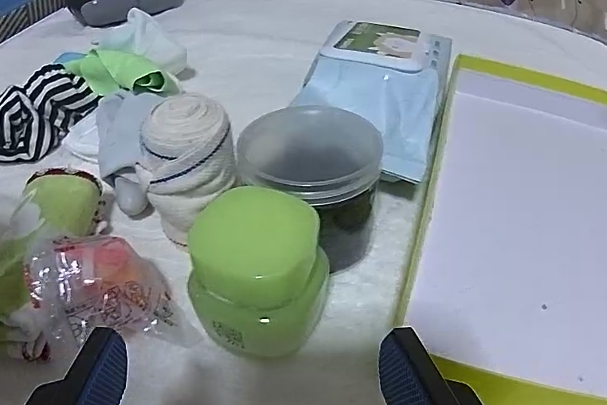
If you subtract the horizontal image position of the green jar from that of the wipes pack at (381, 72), measured from the left edge, is the result positive? yes
If a depth image from this camera shows near things brighter, would the wipes pack appear darker than the green jar? yes
To widen the gap between the wipes pack and the green jar by moving only the green jar, should it be shoved right or left in the image? left
